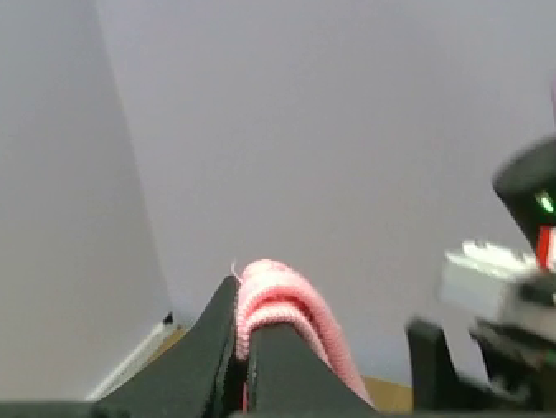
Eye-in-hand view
Less than 400 millimetres from the camera: is that where pixel (276,119) is? Return a boolean. False
Is the camera closer to pixel (205,247) than to pixel (436,220)? Return a boolean. False
I want to know how far pixel (276,119) is from pixel (314,179). No need to be exact. Write numbers in words. Ninety-three millimetres
Is the camera more than 40 millimetres away from pixel (202,375)? Return a boolean. True
what is distance of pixel (182,20) to the camera
No need to be exact. Write numbers in words. Eight hundred fourteen millimetres
